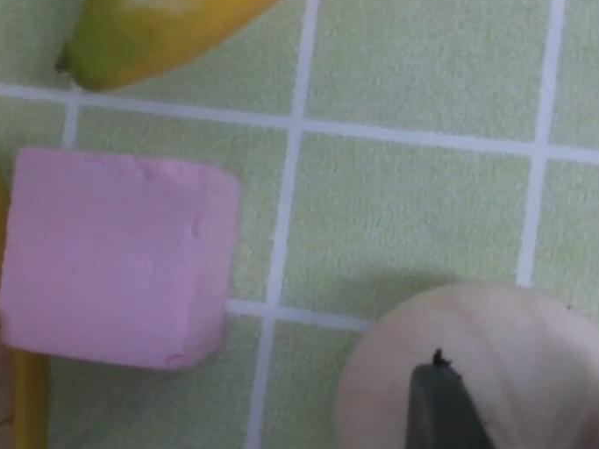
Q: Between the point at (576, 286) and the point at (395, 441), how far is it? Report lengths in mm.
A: 49 mm
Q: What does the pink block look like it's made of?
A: It looks like it's made of a soft foam.
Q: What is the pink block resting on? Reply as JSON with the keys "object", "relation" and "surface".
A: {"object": "pink block", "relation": "on", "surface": "green surface with white grid lines"}
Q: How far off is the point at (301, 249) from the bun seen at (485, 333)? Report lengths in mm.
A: 42 mm
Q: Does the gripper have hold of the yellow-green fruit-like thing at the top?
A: No, the gripper isn't holding or touching the yellow-green fruit-like thing.
